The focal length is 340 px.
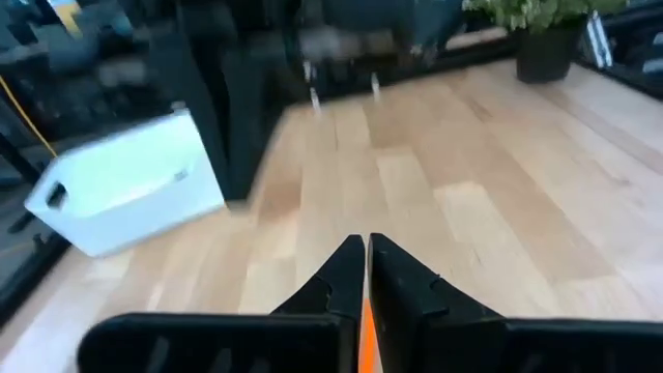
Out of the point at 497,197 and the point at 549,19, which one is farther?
the point at 549,19

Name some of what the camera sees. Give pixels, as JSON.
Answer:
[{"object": "orange strip", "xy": [365, 332]}]

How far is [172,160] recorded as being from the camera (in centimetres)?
44.4

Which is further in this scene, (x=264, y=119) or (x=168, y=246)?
(x=168, y=246)

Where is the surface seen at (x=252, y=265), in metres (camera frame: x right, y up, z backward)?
(-0.077, -0.071, -0.313)

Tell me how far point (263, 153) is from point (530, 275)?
209 millimetres

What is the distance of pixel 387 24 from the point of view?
5.69 inches

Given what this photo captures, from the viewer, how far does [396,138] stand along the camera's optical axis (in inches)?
17.26

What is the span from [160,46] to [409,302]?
6.92 inches

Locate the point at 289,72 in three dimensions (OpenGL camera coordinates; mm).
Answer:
(-22, 59, -167)

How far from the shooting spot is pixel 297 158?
0.454m

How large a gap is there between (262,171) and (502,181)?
28.7 cm

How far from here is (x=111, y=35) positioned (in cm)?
17.2

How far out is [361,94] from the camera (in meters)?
0.581

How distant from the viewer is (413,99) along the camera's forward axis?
51.8cm

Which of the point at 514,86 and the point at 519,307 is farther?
the point at 514,86

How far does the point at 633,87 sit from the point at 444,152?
0.260 metres

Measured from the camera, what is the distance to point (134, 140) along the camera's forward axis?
16.52 inches
